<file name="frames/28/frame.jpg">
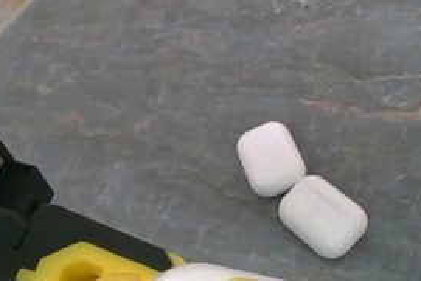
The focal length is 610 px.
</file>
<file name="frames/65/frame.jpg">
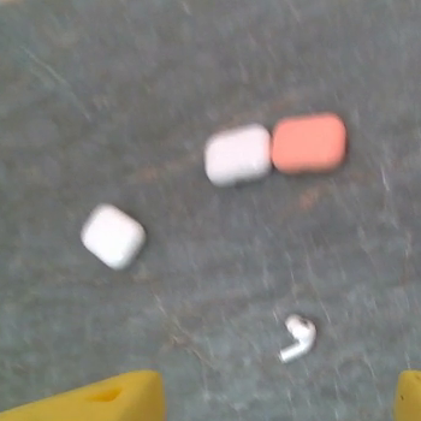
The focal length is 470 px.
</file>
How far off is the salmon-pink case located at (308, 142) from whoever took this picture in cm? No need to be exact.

37

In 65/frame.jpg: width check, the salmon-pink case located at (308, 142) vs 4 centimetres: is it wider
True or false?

true

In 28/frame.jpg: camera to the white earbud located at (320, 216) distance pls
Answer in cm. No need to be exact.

43

